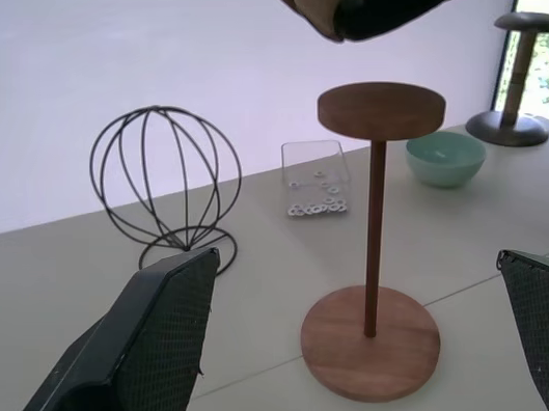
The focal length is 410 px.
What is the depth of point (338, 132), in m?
0.26
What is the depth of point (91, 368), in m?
0.06
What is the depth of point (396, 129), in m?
0.24
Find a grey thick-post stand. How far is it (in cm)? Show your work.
Pixel: (521, 85)
Opposite edges: (504, 145), (527, 12)
Size in the image = √((527 - 504)² + (145 - 12)²) = 135 px
True size ≈ 22.8 cm
Depth = focal length × true size / size in the image = 410 × 22.8 / 135 = 69.2 cm
